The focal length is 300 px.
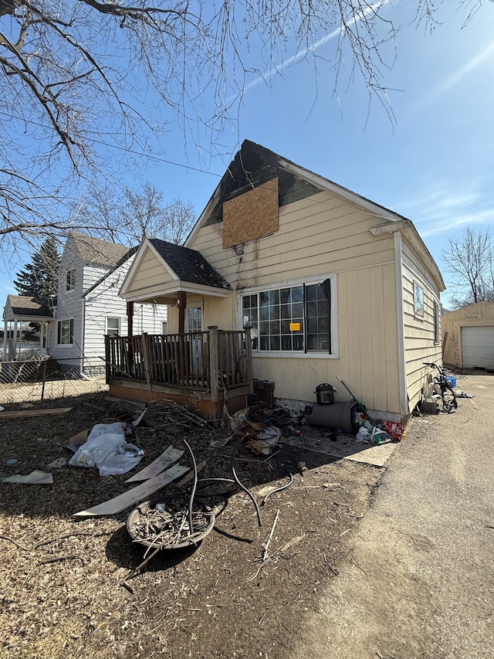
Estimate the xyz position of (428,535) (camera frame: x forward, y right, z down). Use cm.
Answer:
(259, 159, 180)

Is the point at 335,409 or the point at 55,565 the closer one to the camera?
the point at 55,565

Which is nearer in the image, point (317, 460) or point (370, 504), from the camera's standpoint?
point (370, 504)

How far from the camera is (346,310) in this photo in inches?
229

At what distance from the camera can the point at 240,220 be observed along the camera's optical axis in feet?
25.8

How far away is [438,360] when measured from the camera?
10742 mm

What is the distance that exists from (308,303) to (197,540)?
16.3 ft

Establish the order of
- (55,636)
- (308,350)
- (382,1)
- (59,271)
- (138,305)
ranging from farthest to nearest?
1. (138,305)
2. (308,350)
3. (59,271)
4. (382,1)
5. (55,636)

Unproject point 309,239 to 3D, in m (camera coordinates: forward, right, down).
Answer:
(6.45, 1.37, -1.97)

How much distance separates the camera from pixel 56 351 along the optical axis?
641 inches

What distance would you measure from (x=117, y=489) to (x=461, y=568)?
333 cm

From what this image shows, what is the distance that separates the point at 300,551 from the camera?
2.38 meters

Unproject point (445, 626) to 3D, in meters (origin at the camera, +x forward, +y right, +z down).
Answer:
(1.72, 1.16, 1.73)

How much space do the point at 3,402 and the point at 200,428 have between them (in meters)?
6.92

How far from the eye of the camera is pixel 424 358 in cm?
769

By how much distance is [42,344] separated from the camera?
17734 mm

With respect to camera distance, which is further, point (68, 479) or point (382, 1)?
point (68, 479)

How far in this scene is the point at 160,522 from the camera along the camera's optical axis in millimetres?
2617

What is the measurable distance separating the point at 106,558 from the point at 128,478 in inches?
55.4

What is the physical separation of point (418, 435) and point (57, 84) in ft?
27.3

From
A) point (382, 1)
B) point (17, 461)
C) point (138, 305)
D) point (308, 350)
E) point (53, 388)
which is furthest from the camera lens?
point (138, 305)

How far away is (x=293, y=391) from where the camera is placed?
21.5 ft

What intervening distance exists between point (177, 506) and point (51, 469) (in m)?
2.11
